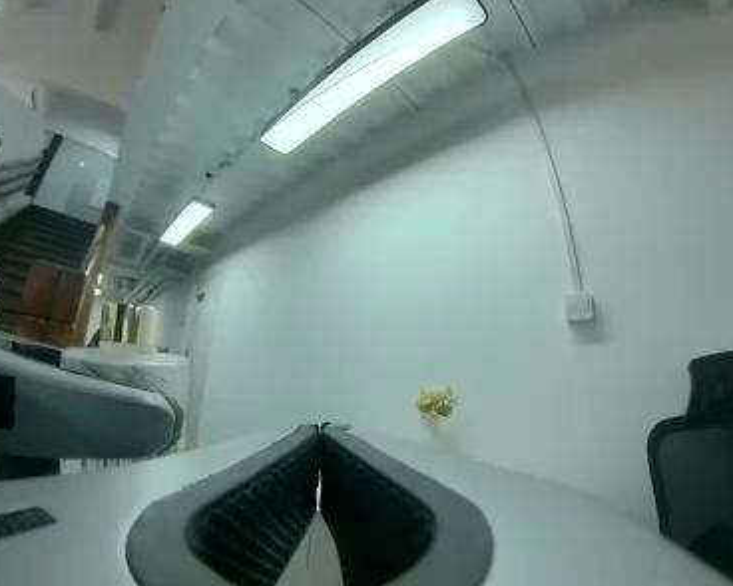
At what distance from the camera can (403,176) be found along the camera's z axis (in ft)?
5.19

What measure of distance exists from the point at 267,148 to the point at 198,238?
6.998 ft

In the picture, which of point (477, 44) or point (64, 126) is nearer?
point (477, 44)

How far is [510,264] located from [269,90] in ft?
5.33

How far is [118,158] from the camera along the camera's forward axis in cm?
166.1

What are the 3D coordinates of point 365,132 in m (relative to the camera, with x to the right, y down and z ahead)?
(0.014, -1.095, 1.896)

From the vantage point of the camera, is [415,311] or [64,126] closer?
[415,311]

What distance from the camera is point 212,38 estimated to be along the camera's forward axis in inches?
44.41

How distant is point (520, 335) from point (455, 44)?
4.652 ft

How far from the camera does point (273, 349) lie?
1.98 meters

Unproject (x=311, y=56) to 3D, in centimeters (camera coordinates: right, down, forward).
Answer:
(-26.1, -126.6, 131.6)

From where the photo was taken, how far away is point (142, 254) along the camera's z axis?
11.727 ft

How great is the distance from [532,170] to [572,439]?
96.5 centimetres

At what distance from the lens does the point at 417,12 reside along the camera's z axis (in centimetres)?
79.9

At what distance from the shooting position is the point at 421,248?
1384 millimetres

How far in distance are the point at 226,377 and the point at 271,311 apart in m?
0.81

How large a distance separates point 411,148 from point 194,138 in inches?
63.57

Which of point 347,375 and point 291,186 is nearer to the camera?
point 347,375

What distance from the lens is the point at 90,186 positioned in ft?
10.70

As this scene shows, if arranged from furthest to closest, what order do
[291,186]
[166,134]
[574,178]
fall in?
[291,186], [166,134], [574,178]

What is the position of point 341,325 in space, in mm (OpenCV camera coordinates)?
(-131, 177, 1602)

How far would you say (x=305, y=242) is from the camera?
2.08 metres

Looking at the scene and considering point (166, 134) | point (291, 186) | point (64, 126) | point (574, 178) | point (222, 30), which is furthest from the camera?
point (64, 126)
